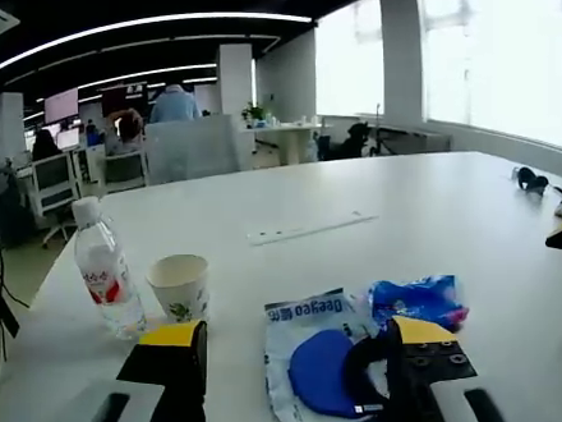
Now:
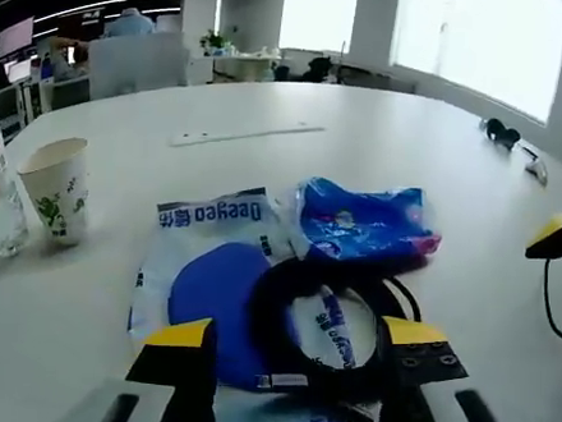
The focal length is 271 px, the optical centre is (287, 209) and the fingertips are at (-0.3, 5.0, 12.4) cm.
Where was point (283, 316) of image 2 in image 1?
[363, 375]
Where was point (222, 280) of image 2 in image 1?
[323, 356]
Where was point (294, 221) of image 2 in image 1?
[368, 315]
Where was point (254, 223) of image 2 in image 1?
[338, 313]
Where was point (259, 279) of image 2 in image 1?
[347, 353]
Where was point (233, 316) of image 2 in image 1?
[333, 377]
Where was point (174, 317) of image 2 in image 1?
[294, 381]
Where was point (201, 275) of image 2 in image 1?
[308, 354]
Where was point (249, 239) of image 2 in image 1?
[336, 326]
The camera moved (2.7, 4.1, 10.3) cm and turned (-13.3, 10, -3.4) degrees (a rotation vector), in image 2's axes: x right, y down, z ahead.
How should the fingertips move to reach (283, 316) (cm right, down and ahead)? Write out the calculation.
In image 1: (363, 375)
Lens distortion: too large to triangulate
Estimated depth ≈ 15.3 cm
Right of the camera ≈ -0.2 cm
Down from the camera ≈ 6.4 cm
From the fingertips = (right, down, depth) - fingertips = (-0.2, 6.4, 15.3) - (-0.3, 5.0, 12.4) = (0.1, 1.4, 2.9) cm
Is that point where the fingertips would close? no
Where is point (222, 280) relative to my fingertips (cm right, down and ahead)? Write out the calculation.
In image 1: (323, 356)
Lens distortion: too large to triangulate
Estimated depth ≈ 17.3 cm
Right of the camera ≈ -4.3 cm
Down from the camera ≈ 4.8 cm
From the fingertips = (right, down, depth) - fingertips = (-4.3, 4.8, 17.3) - (-0.3, 5.0, 12.4) = (-4.0, -0.2, 4.9) cm
Is that point where the fingertips would close? no
